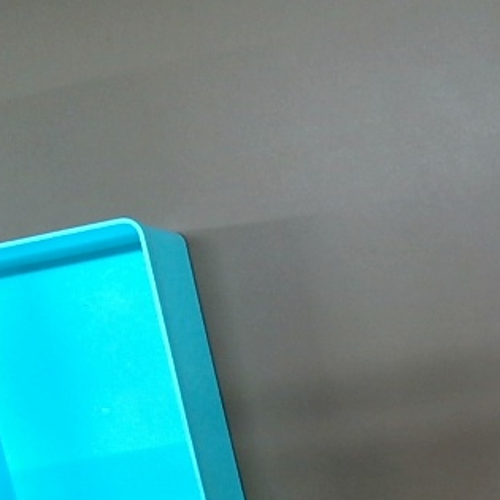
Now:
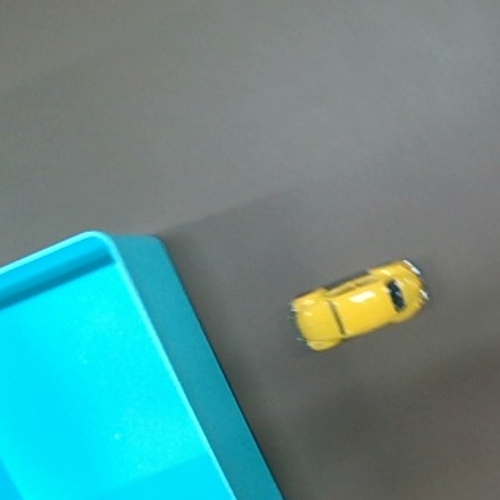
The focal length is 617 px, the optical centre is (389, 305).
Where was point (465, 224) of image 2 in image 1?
[463, 279]
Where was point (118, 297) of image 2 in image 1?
[135, 283]
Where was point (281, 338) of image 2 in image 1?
[274, 350]
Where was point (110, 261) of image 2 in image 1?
[136, 248]
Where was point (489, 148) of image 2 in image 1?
[497, 215]
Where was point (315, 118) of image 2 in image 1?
[345, 158]
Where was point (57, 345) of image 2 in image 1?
[70, 315]
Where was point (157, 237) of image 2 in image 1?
[182, 235]
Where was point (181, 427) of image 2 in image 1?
[166, 414]
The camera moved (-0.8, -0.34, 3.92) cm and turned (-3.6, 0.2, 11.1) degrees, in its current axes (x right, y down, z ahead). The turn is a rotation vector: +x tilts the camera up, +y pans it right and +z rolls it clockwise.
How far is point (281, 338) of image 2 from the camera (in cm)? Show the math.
Same point in image 1: (274, 350)
Lens distortion: small
With the camera's turn undone = (274, 350) rotated by (3.6, -0.2, -11.1) degrees = (279, 333)
Disparity in y = 333 - 338 = -5 px, too small to triangulate
Depth by eye: about 51.8 cm
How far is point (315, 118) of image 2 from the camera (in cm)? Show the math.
Same point in image 1: (345, 158)
Lens distortion: small
With the camera's turn undone = (345, 158) rotated by (3.6, -0.2, -11.1) degrees = (310, 128)
Disparity in y = 128 - 118 = 10 px
Pixels from centre = 128 - 305 = -177 px
Depth = (focal length * move down - pixels from centre * move ahead) / disparity = (617 * (-0.34) - (-177) * 3.92) / 10 = (-209.78 - (-693.84)) / 10 = 484.06 / 10 = 48.4 cm
